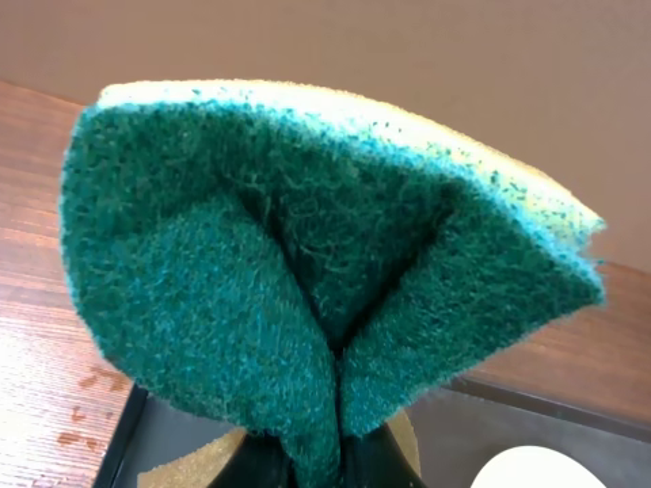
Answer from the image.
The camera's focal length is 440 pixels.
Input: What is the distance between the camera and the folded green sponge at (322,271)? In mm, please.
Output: 66 millimetres
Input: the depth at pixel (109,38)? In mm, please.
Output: 454 millimetres
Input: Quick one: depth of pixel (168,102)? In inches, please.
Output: 2.0 inches
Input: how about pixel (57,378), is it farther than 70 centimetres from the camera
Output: No
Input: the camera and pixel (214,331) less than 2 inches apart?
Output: No
